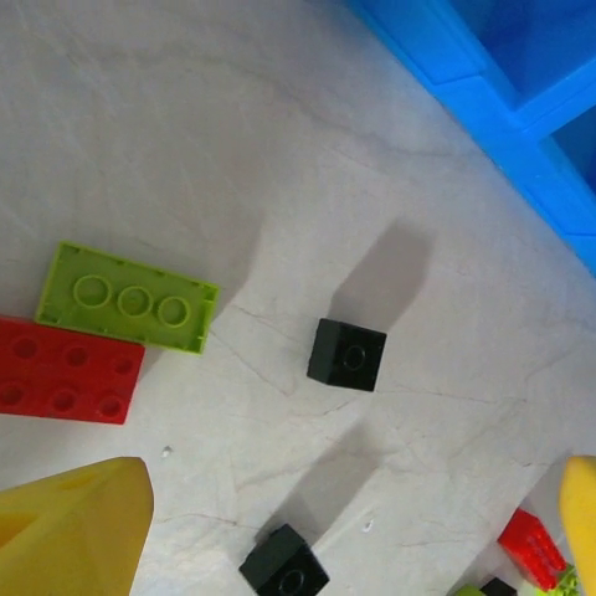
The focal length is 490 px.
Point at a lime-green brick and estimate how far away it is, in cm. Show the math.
Location: (99, 292)
Edges: (47, 280), (208, 327)
Apparent size = √((208 − 47)² + (327 − 280)²) = 168 px
Actual size ≈ 6.3 cm
Depth = focal length × actual size ÷ apparent size = 490 × 6.3 ÷ 168 = 18.4 cm
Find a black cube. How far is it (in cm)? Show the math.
Location: (348, 350)
Edges: (313, 348), (378, 364)
Apparent size = √((378 − 313)² + (364 − 348)²) = 67 px
Actual size ≈ 3.5 cm
Depth = focal length × actual size ÷ apparent size = 490 × 3.5 ÷ 67 = 25.6 cm
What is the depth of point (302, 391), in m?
0.26
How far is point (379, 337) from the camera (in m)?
0.25
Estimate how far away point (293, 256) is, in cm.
24.8
